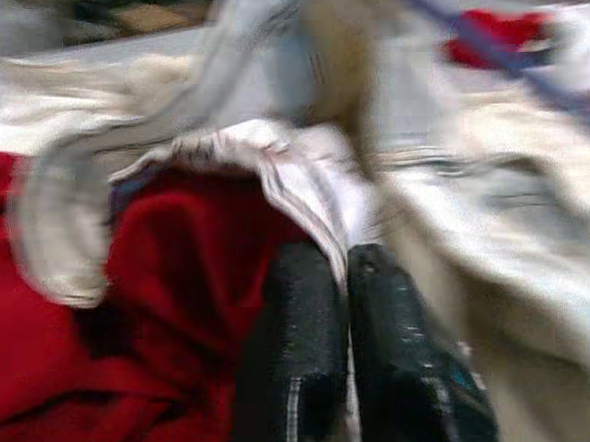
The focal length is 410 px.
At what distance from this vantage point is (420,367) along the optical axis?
0.194 ft

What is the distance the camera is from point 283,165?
0.097m

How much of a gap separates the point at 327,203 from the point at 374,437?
50 mm

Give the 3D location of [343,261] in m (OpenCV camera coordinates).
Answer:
(0.010, 0.008, 0.084)

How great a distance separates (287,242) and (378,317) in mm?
26

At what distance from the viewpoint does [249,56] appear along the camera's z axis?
0.657 feet

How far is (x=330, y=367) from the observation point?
60mm

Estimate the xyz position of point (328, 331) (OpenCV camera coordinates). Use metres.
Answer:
(0.005, 0.018, 0.064)

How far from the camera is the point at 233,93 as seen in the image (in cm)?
20.3

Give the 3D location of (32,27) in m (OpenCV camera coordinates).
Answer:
(-0.580, -0.429, 0.914)

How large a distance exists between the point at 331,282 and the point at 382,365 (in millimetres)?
19

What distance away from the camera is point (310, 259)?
7.9 cm

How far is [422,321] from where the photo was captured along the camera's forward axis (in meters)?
0.065

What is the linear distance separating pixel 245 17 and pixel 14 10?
3.248ft

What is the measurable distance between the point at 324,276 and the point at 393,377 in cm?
2.3

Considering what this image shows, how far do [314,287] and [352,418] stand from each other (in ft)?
0.073

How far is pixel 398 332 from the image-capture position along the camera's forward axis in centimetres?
6.3

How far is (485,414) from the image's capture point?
0.187ft
